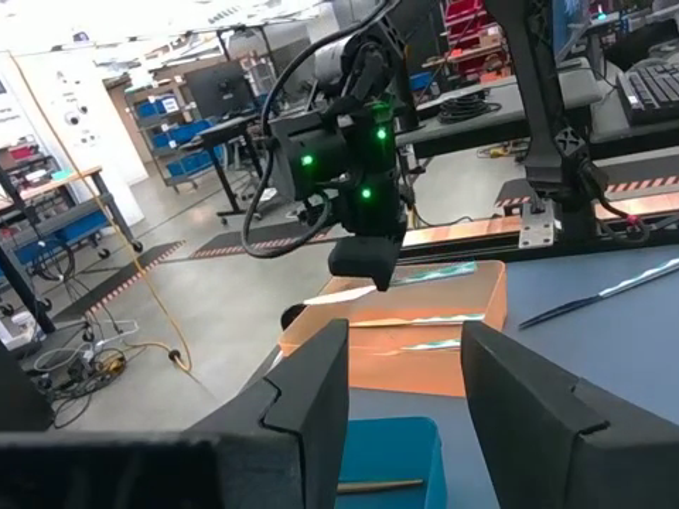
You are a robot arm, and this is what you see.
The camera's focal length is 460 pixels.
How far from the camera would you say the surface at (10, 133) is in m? 5.06 m
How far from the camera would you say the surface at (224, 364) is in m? 2.55 m
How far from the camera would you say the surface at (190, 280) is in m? 3.91 m
